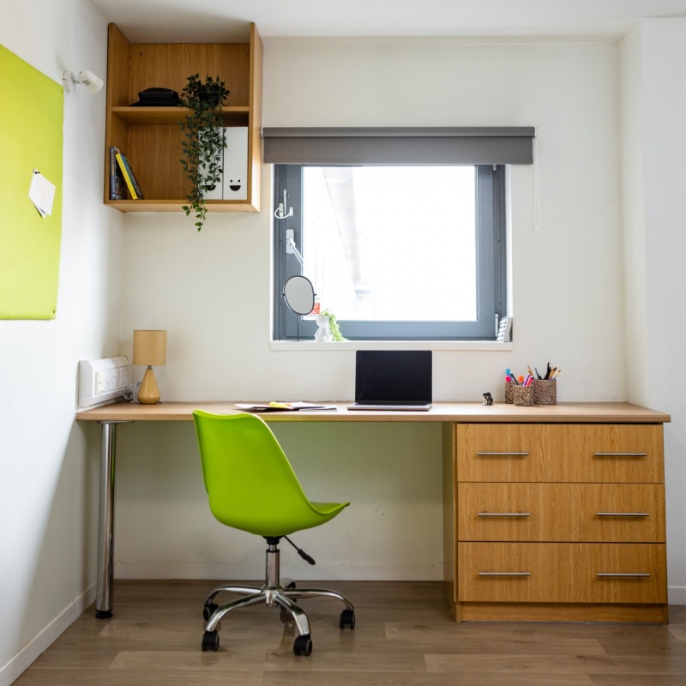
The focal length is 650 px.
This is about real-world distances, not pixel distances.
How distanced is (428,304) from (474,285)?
0.24 metres

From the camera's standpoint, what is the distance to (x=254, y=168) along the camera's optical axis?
2.84 meters

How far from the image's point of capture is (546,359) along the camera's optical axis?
9.71ft

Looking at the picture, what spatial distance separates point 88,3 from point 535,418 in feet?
7.90

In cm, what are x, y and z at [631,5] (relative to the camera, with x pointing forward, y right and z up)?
(264, 117, 137)

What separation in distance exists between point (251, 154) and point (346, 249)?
744 mm

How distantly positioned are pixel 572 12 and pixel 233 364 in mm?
2089

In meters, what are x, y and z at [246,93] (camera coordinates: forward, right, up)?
(3.00, -0.45, 1.15)

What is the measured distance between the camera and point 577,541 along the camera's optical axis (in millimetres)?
2416

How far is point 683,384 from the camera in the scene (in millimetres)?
2709

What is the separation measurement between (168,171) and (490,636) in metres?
2.38

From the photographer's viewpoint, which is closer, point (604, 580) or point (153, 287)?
point (604, 580)

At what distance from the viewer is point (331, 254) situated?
328 cm

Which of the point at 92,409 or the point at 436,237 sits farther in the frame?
the point at 436,237

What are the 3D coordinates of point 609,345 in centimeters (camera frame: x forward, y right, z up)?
(294, 120, -1)

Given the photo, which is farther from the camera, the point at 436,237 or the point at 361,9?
the point at 436,237

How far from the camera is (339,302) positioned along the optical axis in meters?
3.23

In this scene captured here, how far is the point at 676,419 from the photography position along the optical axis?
271cm

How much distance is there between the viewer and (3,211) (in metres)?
1.96

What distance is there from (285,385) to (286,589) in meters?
0.90

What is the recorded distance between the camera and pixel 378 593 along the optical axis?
2771 millimetres
